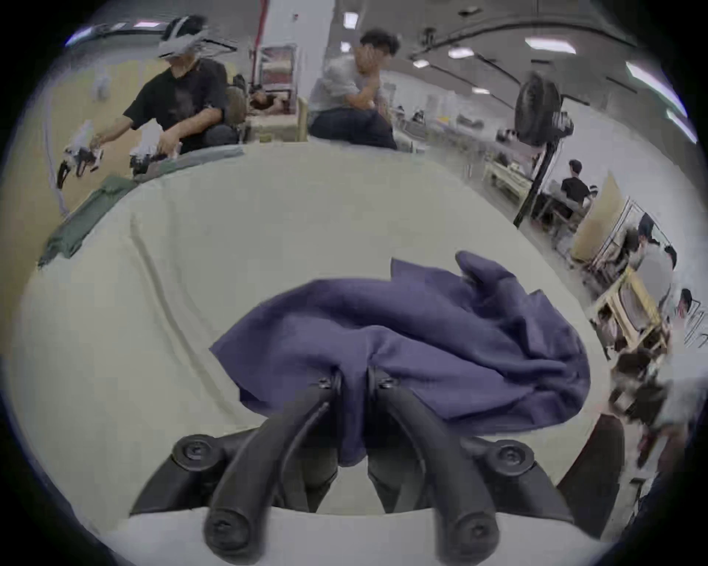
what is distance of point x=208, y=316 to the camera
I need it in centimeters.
21.5 cm
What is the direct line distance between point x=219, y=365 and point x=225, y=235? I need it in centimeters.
24.2 cm
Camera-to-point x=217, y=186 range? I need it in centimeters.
47.2 cm
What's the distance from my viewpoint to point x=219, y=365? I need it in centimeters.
18.1 cm
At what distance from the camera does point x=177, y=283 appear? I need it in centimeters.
23.5 cm
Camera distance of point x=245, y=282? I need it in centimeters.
26.3 cm
